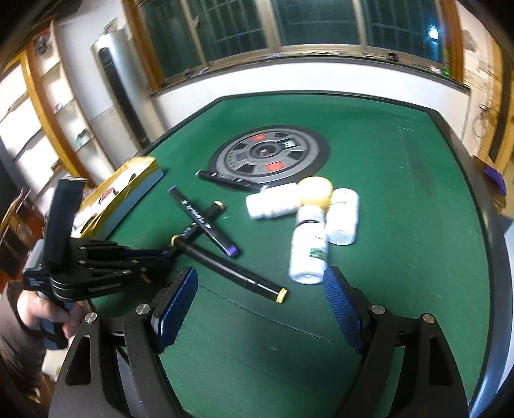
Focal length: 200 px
**Question:** Edge to edge, how wide is the bottle near (307, 264), in mm? Answer in a sentence.
**Answer:** A grasp on the bottle near (307, 264) requires a jaw opening of about 34 millimetres.

**Question:** What distance separates the black marker near (199, 218) from the camera, in mm? Answer in a sentence.
**Answer:** Measured from the camera, the black marker near (199, 218) is 243 millimetres away.

